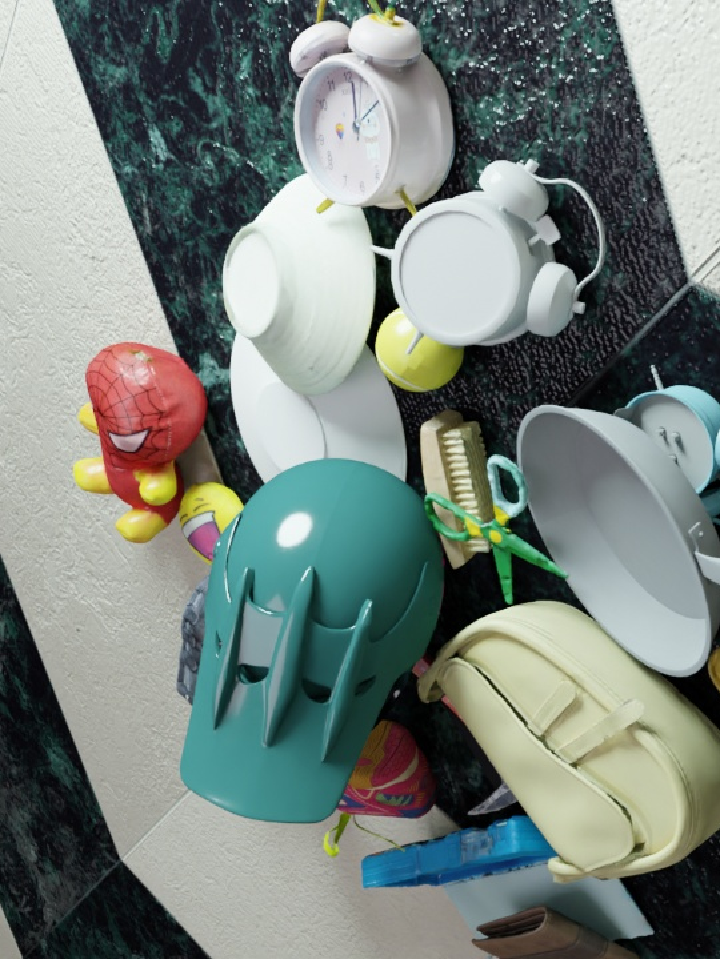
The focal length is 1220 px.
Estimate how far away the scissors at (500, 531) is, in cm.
89.3
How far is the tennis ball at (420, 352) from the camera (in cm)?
90.6
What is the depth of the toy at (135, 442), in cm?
119.6
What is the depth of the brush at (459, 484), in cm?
94.1
